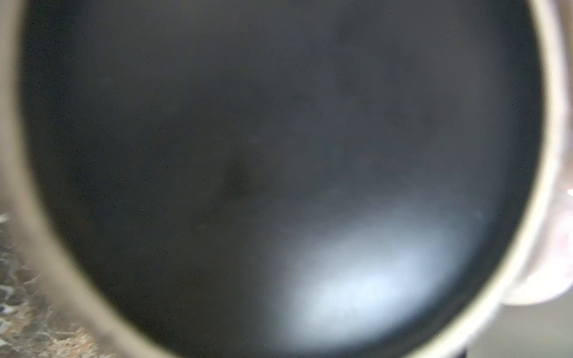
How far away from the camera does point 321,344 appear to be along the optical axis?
3.7cm

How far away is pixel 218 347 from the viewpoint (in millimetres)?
37

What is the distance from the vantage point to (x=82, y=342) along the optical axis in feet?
0.434

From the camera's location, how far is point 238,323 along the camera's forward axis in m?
0.037

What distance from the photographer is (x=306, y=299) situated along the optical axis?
0.038m

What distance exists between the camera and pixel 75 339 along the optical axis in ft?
0.432

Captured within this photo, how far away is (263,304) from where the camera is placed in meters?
0.037

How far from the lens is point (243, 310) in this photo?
0.122 ft
